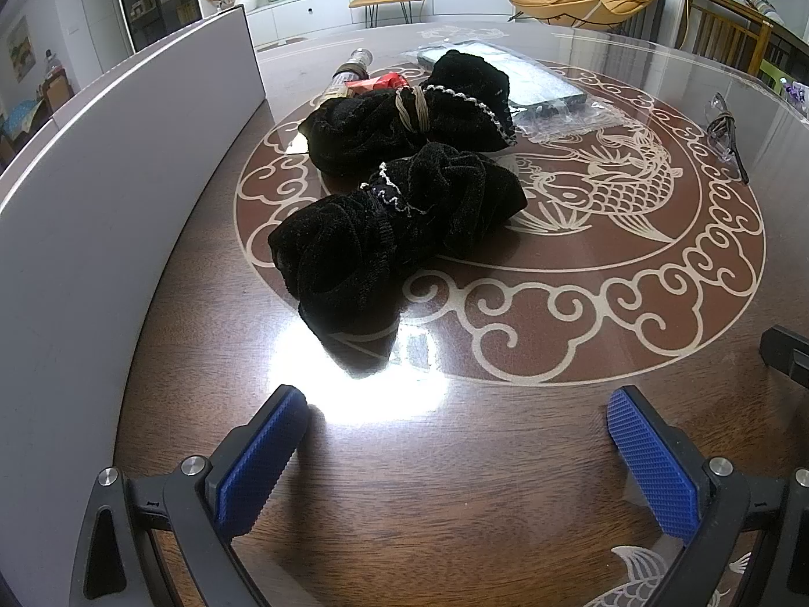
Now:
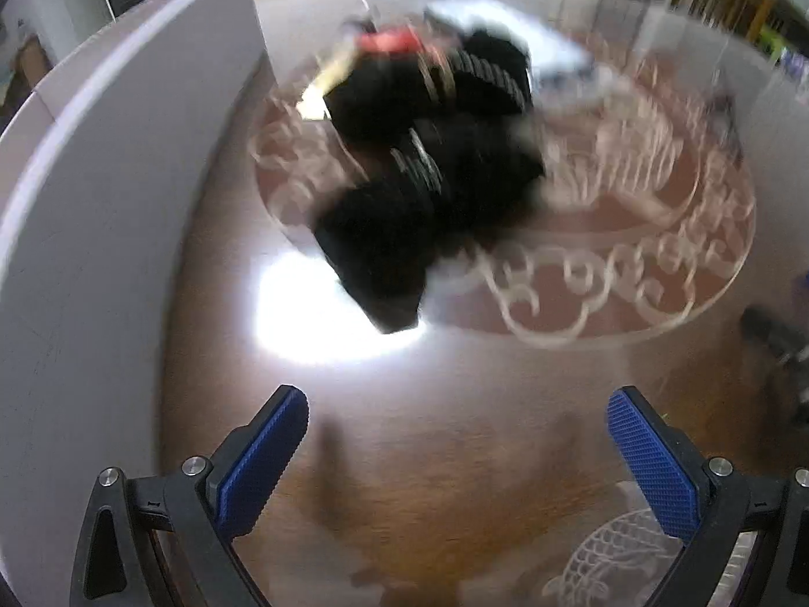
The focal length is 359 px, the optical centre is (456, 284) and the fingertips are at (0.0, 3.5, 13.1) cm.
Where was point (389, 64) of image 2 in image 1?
[366, 96]
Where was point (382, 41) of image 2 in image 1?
[369, 83]
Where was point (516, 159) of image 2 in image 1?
[486, 181]
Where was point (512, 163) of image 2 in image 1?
[482, 186]
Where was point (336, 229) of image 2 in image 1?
[288, 250]
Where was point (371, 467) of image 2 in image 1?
[338, 511]
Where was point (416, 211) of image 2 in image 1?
[372, 228]
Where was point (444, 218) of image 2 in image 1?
[407, 242]
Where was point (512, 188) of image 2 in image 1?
[485, 215]
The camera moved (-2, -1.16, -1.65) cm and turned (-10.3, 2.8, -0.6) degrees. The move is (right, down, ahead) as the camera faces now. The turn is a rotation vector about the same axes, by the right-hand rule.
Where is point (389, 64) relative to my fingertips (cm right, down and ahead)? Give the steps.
In image 1: (366, 96)
Lens distortion: too large to triangulate
Depth by eye: about 17.2 cm
Right of the camera: about -3.8 cm
Down from the camera: about -12.3 cm
From the fingertips = (right, down, depth) - fingertips = (-3.8, -12.3, 17.2) - (0.0, 3.5, 13.1) = (-3.8, -15.8, 4.1) cm
Between the fingers? no
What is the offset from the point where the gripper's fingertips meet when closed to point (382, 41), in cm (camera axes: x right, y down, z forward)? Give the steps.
In image 1: (369, 83)
Lens distortion: too large to triangulate
Depth by eye: about 21.9 cm
Right of the camera: about -5.5 cm
Down from the camera: about -18.1 cm
From the fingertips = (right, down, depth) - fingertips = (-5.5, -18.1, 21.9) - (0.0, 3.5, 13.1) = (-5.5, -21.6, 8.8) cm
Between the fingers? no
